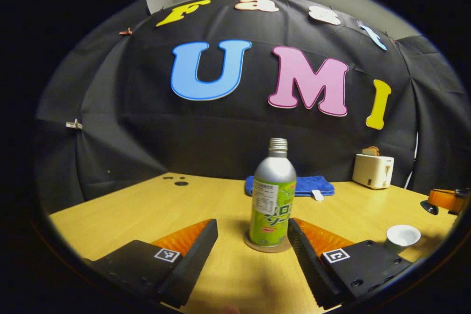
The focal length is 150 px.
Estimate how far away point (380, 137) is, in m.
0.576
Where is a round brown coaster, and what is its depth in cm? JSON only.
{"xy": [283, 246], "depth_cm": 20.0}
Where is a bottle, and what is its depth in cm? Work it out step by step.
Pixel: (273, 192)
Opposite edges: (252, 190), (294, 195)
Span in pixels = sqrt((294 - 252)**2 + (195 - 190)**2) = 42 px
Real span ~ 5.8 cm
Distance from the camera = focal length * real span / span in pixels = 150 * 5.8 / 42 = 20.7 cm
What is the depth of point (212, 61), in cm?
46.0
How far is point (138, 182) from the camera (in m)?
0.546
